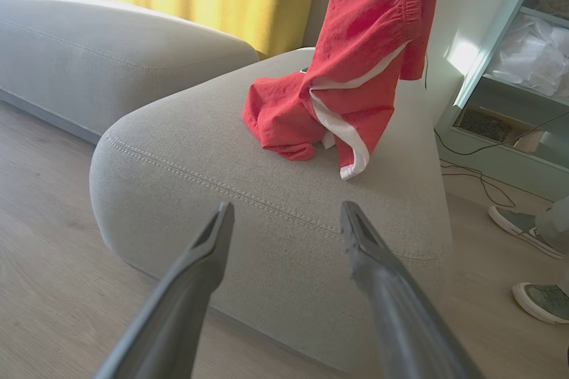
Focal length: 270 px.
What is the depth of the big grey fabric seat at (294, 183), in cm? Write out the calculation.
Physical size ≈ 49.3 cm
Opposite edges: (146, 106), (448, 263)
Size in pixels = sqrt((448 - 146)^2 + (263 - 106)^2) = 340 px
Distance = focal length * physical size / size in pixels = 270 * 49.3 / 340 = 39.1 cm
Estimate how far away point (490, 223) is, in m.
0.996
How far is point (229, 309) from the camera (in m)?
0.418
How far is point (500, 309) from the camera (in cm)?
69.0
